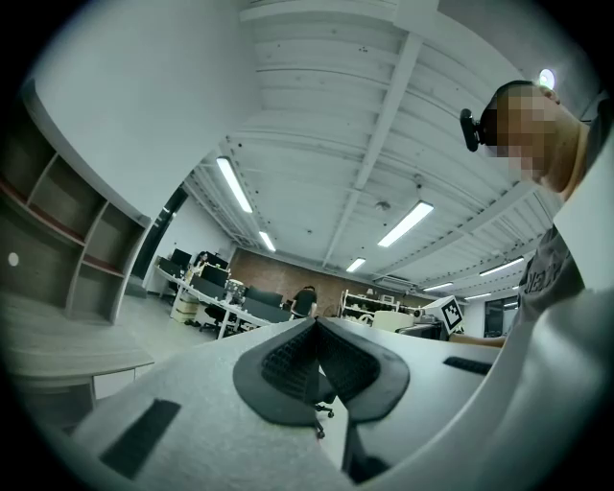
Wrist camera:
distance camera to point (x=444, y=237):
224.9 centimeters
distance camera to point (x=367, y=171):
147.4 centimeters
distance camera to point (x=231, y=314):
246.6 centimeters
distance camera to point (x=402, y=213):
215.7 centimeters
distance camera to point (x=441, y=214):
183.0 centimeters
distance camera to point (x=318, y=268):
489.3 centimeters
